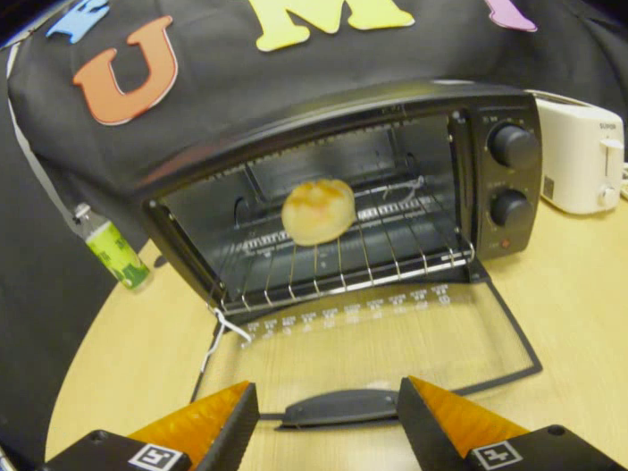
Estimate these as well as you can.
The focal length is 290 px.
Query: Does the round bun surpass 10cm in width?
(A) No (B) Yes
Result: (A) No
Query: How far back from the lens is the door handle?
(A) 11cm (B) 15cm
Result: (B) 15cm
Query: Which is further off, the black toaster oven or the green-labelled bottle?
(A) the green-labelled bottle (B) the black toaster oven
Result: (A) the green-labelled bottle
